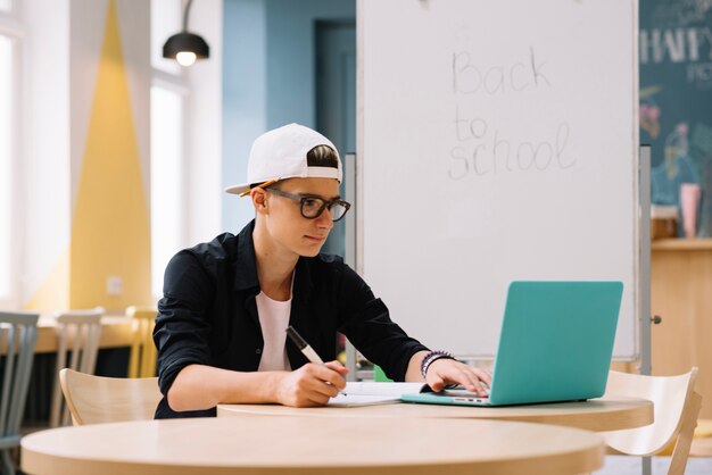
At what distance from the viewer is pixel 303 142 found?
1990 millimetres

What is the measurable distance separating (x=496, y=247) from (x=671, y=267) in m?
2.22

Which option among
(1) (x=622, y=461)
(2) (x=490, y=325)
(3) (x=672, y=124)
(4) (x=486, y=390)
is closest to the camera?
(4) (x=486, y=390)

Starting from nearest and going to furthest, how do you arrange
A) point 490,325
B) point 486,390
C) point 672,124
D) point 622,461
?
1. point 486,390
2. point 490,325
3. point 622,461
4. point 672,124

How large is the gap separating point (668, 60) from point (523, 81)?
152 inches

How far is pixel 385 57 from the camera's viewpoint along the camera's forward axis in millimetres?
3355

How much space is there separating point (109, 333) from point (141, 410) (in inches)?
117

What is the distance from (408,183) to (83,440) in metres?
2.22

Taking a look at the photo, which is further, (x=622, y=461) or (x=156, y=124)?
(x=156, y=124)

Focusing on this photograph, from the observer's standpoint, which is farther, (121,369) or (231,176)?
(231,176)

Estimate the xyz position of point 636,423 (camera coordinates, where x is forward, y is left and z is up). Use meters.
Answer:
(1.72, -0.42, -0.28)

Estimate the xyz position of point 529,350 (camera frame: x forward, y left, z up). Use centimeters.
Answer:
(165, -25, -16)

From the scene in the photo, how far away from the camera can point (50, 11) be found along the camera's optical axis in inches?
224

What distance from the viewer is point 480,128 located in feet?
10.9

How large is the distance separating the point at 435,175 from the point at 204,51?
2719mm

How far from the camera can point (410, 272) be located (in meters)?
3.32

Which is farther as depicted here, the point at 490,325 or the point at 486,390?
the point at 490,325

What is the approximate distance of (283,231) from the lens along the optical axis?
2023 mm

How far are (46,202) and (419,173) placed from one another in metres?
2.88

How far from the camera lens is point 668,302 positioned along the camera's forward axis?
5.23m

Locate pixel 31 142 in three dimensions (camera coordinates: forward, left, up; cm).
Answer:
(569, 159, 47)

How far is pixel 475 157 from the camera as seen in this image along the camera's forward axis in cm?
333

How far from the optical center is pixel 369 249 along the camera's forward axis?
10.9 ft
